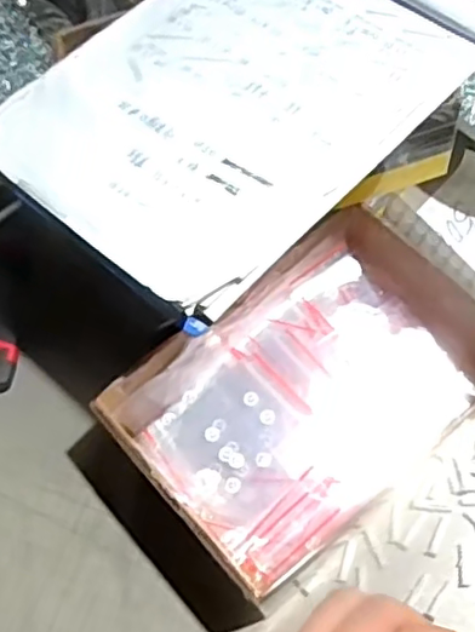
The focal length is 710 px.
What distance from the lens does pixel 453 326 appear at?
52.6cm

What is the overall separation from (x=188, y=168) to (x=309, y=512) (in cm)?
24.1

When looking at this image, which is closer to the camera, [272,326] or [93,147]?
[93,147]

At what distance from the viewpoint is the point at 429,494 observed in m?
0.492

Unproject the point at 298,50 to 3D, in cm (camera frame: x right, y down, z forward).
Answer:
(4.2, -17.9, 49.1)

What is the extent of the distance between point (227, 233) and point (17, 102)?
0.178 metres

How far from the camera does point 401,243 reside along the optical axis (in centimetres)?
53.2

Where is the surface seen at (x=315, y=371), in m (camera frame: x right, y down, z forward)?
(0.058, 0.041, 0.522)

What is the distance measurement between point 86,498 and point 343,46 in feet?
1.192

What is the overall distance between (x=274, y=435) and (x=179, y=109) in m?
0.229

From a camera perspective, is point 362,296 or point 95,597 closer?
point 95,597

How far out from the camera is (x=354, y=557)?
1.588 ft

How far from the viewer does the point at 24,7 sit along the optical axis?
0.709m

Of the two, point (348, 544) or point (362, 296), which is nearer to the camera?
point (348, 544)

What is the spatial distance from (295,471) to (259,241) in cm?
16.6

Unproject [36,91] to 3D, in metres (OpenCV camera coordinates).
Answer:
(-0.132, -0.148, 0.493)

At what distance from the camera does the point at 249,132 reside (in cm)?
46.3

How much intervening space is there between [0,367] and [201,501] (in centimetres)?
19.8

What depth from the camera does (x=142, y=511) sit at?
1.661 feet

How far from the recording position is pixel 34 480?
531 mm

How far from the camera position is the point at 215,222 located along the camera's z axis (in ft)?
1.419
